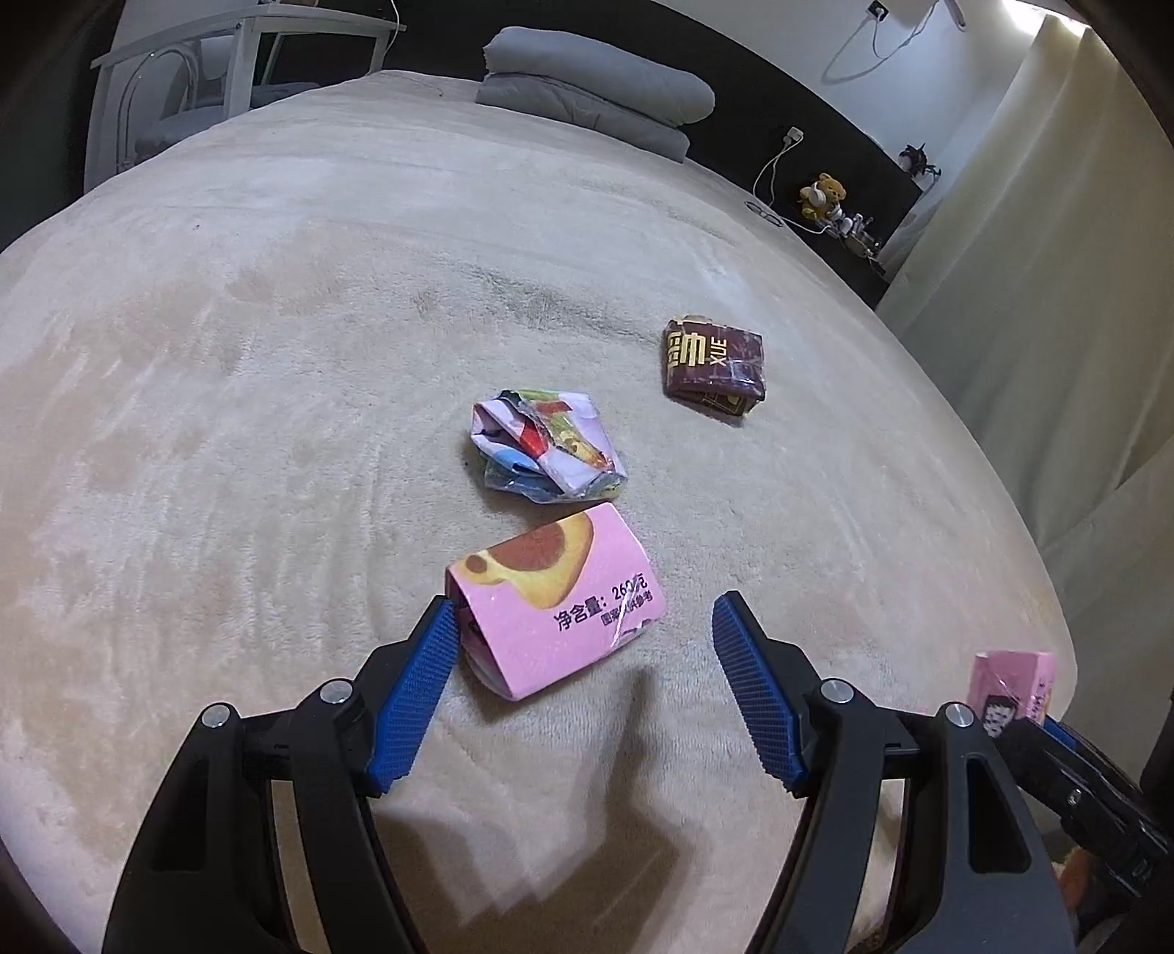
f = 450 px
Pushing the pink cookie box at 556,597 to the dark brown snack packet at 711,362 moves it, in depth from the camera, farther
Vertical direction in the photo, the dark brown snack packet to the pink cookie box at 556,597: down.
